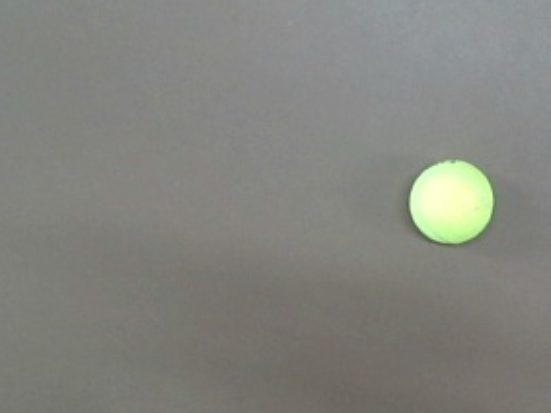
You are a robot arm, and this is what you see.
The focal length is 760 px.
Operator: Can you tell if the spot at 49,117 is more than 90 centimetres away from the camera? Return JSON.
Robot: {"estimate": false}
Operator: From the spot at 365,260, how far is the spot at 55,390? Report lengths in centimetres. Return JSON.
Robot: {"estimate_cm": 30.3}
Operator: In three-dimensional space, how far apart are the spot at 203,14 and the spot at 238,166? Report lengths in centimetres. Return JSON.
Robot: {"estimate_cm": 12.7}
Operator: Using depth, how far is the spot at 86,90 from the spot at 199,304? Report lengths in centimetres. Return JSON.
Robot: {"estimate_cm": 20.4}
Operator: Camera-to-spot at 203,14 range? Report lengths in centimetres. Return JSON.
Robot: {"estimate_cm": 63.0}
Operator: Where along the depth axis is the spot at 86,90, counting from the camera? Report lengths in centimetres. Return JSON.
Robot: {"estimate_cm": 65.6}
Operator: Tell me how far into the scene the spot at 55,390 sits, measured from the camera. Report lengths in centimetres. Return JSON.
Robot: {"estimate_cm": 70.1}
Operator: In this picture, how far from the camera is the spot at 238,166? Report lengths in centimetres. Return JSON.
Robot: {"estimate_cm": 64.3}
